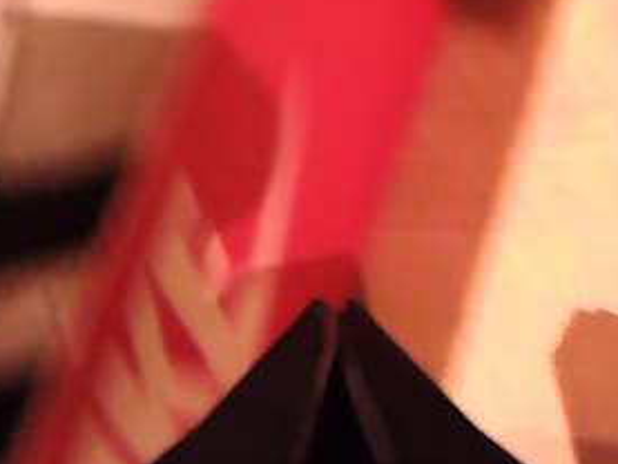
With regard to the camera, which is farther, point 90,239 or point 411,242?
point 411,242

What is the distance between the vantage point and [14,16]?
0.132m

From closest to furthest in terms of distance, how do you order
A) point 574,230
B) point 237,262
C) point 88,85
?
1. point 88,85
2. point 237,262
3. point 574,230

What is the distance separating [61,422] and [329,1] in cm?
8.1

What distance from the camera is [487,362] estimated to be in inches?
7.52

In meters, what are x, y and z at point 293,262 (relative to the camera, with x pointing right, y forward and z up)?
(-0.003, 0.180, -0.005)

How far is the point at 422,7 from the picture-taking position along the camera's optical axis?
0.668ft

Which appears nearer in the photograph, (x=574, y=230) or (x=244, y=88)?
(x=244, y=88)

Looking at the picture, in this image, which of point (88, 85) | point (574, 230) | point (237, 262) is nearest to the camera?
point (88, 85)

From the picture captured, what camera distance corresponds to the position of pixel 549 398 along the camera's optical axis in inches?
7.27

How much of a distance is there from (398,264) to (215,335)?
54 millimetres

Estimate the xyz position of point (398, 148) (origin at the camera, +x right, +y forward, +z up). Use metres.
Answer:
(0.018, 0.209, 0.017)

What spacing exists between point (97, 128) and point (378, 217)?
0.078 m

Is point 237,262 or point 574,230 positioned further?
point 574,230

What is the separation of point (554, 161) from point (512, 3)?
0.126 feet

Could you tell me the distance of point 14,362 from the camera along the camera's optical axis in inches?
5.64

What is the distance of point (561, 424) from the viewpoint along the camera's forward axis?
0.183m

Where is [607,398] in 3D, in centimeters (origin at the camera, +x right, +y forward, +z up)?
(5.2, 18.1, -2.9)

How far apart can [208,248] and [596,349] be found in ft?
0.244

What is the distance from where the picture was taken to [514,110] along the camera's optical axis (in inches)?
8.06

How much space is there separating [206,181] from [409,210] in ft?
0.218

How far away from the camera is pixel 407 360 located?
11.4 centimetres

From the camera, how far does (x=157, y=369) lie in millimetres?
151
